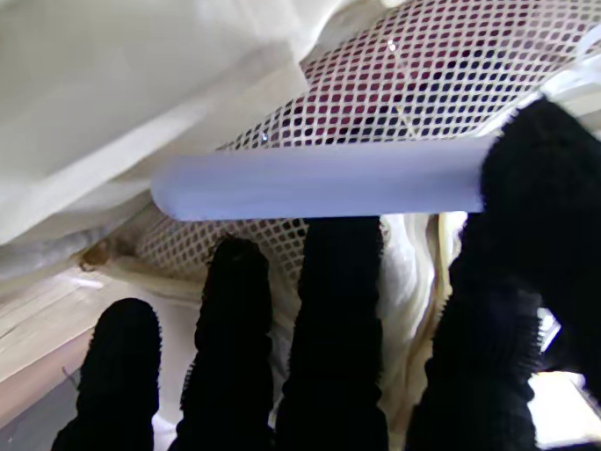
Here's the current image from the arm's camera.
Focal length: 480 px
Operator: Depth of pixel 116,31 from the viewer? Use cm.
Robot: 9.2 centimeters.
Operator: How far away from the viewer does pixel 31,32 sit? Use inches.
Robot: 3.1 inches.
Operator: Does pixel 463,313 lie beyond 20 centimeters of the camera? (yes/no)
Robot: No.
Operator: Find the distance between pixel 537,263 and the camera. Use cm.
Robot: 7.2 centimeters.
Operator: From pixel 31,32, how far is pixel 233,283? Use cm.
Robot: 7.4 centimeters.
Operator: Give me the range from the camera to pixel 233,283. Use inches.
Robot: 5.1 inches.
